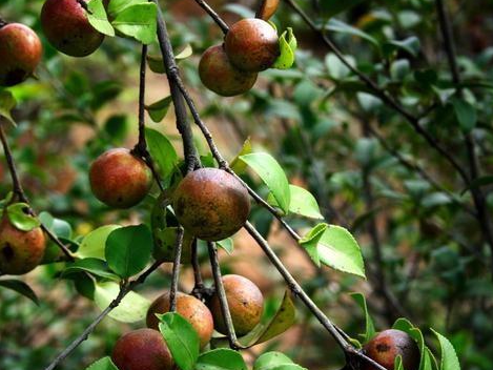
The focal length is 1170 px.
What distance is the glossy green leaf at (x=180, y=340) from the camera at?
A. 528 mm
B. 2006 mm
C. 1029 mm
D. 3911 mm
A
